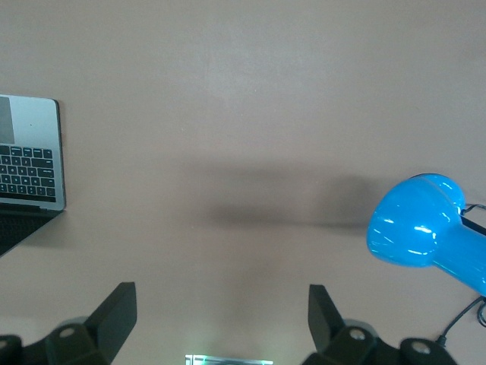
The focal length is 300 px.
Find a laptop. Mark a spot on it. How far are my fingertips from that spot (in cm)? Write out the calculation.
Where the fingertips would meet: at (225, 290), depth ~ 16.4 cm
Laptop: at (33, 199), depth ~ 56.7 cm
Forward = object depth - fingertip depth = 56.7 - 16.4 = 40.3 cm
Right of the fingertips ~ -40.2 cm
Down from the fingertips ~ -2.9 cm
Distance = sqrt(forward**2 + right**2 + down**2) = sqrt(40.3**2 + (-40.2)**2 + (-2.9)**2) = 57.0 cm
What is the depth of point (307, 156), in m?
0.539
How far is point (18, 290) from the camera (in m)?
0.627
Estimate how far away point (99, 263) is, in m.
0.605
